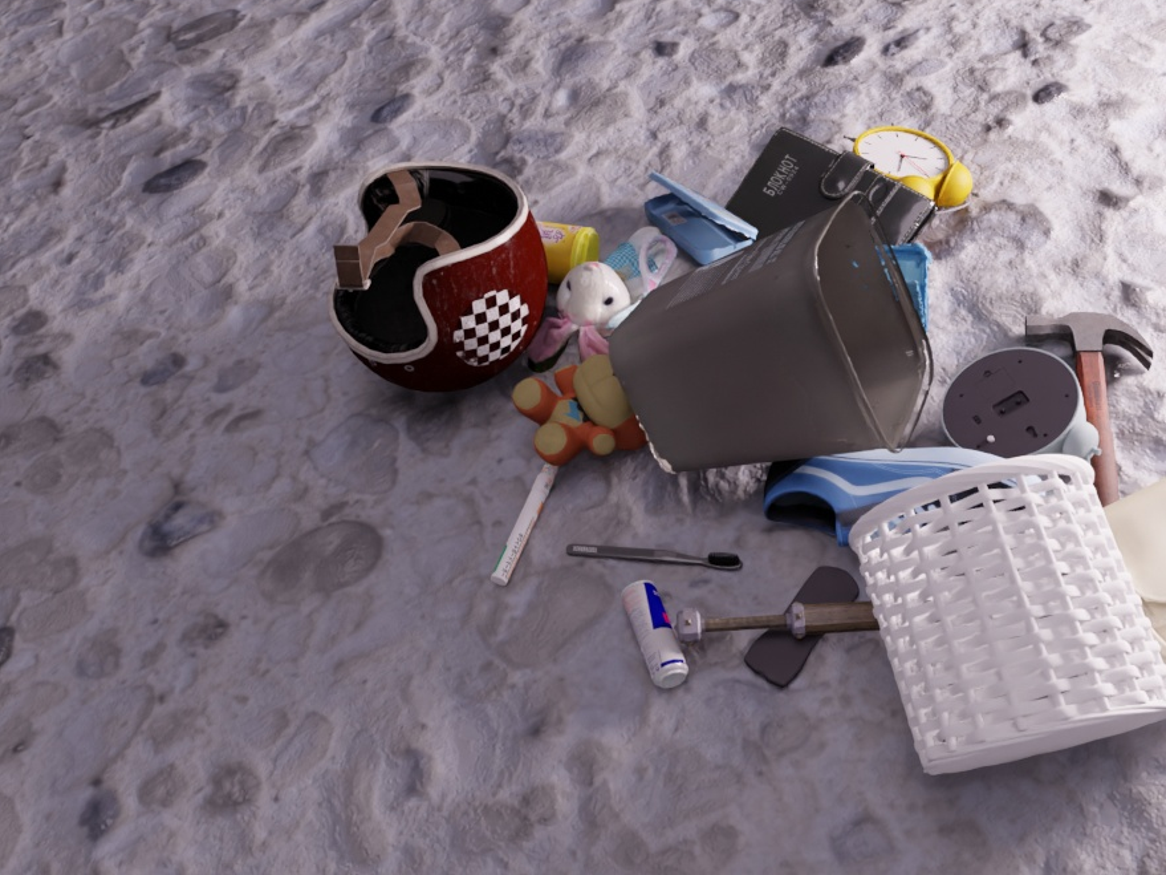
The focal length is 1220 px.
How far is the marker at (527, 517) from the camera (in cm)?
117.0
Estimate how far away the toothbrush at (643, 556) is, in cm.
112.2
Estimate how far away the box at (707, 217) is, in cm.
131.5
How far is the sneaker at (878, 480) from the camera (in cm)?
106.6
